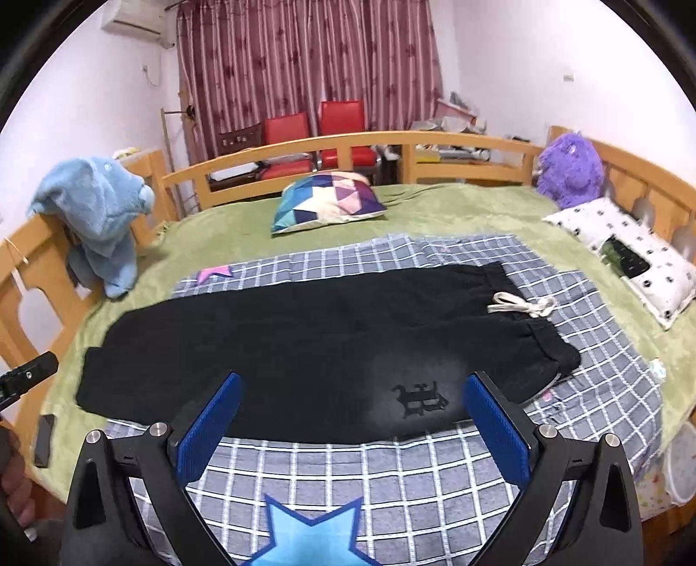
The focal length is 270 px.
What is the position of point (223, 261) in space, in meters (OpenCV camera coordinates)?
(-0.370, -0.101, 0.702)

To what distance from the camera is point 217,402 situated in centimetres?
8.6

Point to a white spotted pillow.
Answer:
(663, 283)

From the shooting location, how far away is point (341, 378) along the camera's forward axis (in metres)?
0.350

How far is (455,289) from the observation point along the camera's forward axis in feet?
1.623

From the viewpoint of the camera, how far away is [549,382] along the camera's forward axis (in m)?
0.291

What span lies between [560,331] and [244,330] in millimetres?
588

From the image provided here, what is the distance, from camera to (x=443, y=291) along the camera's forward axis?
1.628ft

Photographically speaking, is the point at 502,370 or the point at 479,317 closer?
the point at 502,370

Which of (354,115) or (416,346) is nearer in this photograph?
(416,346)

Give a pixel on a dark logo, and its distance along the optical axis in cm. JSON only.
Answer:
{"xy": [420, 399], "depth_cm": 32.3}

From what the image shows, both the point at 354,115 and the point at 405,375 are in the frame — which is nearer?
the point at 405,375

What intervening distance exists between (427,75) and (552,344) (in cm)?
253.1

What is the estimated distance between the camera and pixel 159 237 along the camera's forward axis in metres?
0.929

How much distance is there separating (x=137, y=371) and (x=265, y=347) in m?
0.264

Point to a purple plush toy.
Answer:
(570, 170)

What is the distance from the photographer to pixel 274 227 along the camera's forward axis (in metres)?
0.776

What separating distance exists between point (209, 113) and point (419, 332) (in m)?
2.558

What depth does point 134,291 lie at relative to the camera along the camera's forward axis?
62.6cm

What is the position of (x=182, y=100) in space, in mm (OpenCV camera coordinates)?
(-1589, -1821, 1604)

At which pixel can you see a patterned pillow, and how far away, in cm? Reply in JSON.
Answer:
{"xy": [329, 205], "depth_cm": 79.7}
